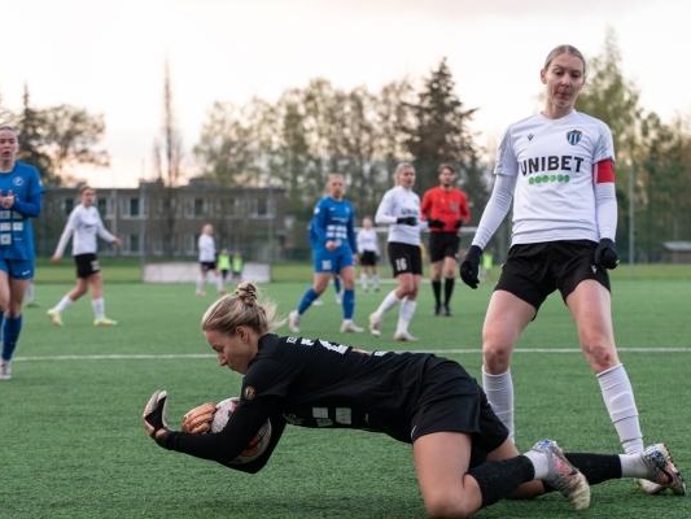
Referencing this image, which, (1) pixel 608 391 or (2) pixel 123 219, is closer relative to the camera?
(1) pixel 608 391

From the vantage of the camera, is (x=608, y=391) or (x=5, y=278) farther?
(x=5, y=278)

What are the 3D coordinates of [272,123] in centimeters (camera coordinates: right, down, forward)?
(-505, -942, 7051)

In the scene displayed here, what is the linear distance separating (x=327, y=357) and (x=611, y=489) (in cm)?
148

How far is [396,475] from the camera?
4960mm

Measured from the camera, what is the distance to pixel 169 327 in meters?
14.9

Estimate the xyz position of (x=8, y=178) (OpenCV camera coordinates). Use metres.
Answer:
(-2.92, -0.70, 8.75)

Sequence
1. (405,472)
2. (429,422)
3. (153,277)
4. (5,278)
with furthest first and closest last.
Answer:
1. (153,277)
2. (5,278)
3. (405,472)
4. (429,422)

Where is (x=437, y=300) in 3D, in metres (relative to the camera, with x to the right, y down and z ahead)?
(1.55, 0.69, 17.10)

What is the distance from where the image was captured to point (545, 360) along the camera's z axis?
9.89m

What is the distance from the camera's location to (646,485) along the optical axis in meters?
4.54

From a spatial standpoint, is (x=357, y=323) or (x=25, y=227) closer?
(x=25, y=227)

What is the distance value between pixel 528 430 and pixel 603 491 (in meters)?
1.44

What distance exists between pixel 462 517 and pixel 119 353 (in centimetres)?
763

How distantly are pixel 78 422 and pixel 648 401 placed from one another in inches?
153

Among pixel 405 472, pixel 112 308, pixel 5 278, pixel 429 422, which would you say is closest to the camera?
pixel 429 422

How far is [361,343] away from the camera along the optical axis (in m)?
12.0

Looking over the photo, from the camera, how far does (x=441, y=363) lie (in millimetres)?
4309

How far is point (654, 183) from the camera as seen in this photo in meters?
40.4

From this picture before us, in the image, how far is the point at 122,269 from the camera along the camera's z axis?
39533 millimetres

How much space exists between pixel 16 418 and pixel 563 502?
3.86 m

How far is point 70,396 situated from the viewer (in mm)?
7693

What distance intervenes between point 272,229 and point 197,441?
33132 millimetres
